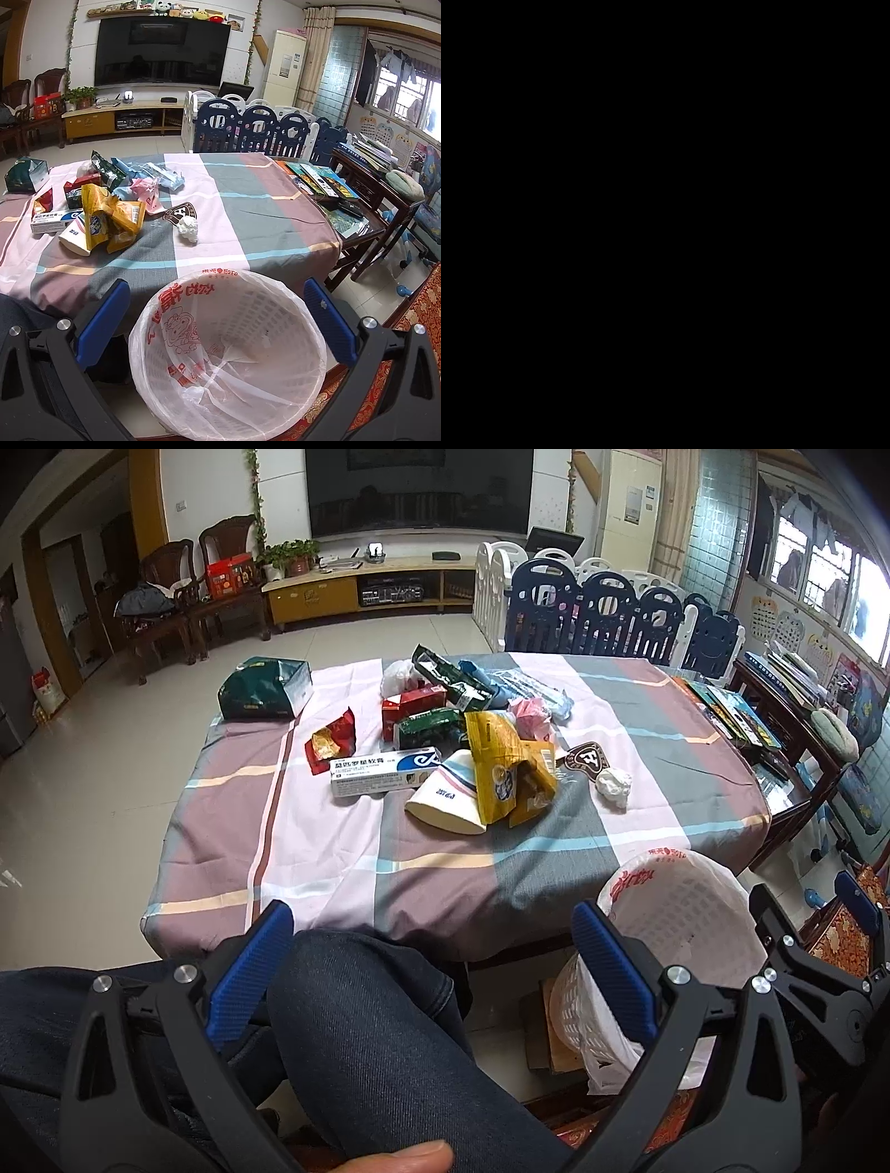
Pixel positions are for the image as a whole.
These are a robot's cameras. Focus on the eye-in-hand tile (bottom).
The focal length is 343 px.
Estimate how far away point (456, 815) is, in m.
0.352
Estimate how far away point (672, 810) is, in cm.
39.5
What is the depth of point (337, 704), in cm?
54.0
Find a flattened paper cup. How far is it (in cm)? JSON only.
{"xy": [445, 803], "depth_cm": 35.9}
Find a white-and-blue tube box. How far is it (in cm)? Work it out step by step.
Position in the image: (384, 773)
Opposite edges: (382, 752), (389, 791)
Span in the image = sqrt((389 - 382)^2 + (791 - 752)^2) = 40 px
Actual span: about 5.0 cm
Depth = focal length * actual span / span in the image = 343 * 5.0 / 40 = 42.9 cm
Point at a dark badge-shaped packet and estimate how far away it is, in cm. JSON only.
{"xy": [588, 759], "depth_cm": 44.0}
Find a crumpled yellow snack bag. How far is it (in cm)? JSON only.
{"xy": [510, 769], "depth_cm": 32.3}
